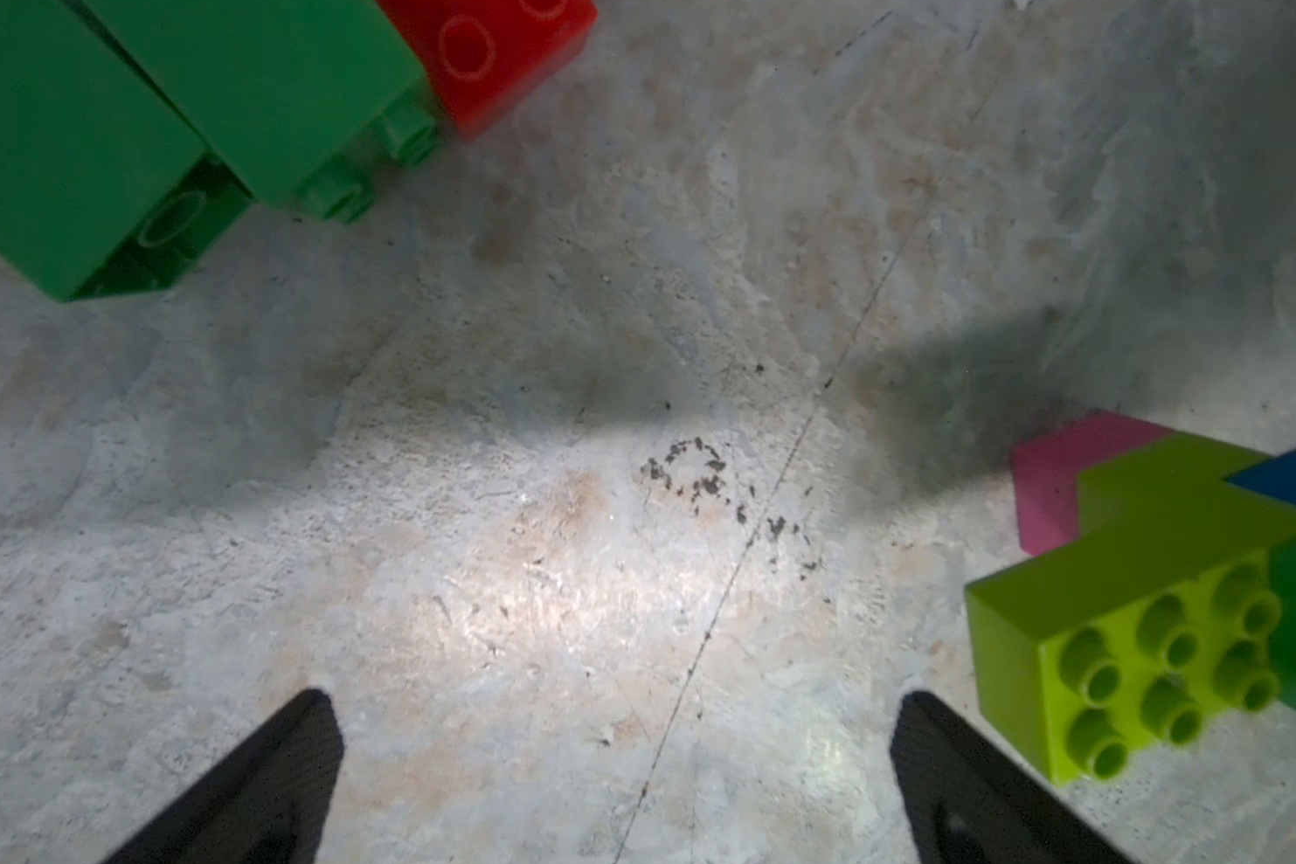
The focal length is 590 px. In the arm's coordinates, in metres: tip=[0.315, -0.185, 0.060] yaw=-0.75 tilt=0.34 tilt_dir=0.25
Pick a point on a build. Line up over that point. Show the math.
Build: at (1132, 631)
Going straight down, the gripper lands at: (577, 556)
Offset right in the picture ≈ 0.093 m
Offset up in the picture ≈ 0.006 m, ignoring height (the point only appears below the landing spot because of the viewpoint)
Picture right, in the arm's axes = (cos(yaw), sin(yaw)) = (cos(-0.75), sin(-0.75)) = (0.732, -0.682)
Picture up, in the arm's axes = (-sin(yaw), cos(yaw)) = (0.682, 0.732)
Move = offset right · picture right + offset up · picture up = 0.093 · (0.732, -0.682) + 0.006 · (0.682, 0.732) = (0.072, -0.059) m
Goal = tip + move = (0.315, -0.185) + (0.072, -0.059) = (0.387, -0.244) m
Length of the move = √(0.072² + (-0.059)²) = 0.093 m
Lined up before the move (within 0.02 m)? 0.093 ≥ 0.02, so no
